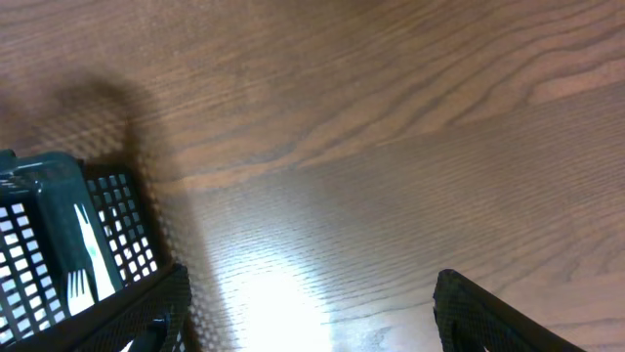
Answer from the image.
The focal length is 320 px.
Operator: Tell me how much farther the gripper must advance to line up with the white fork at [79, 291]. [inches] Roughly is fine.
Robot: 6 inches
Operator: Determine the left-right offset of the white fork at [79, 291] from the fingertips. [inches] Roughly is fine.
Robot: left: 9 inches
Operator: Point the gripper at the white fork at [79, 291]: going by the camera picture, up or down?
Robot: down
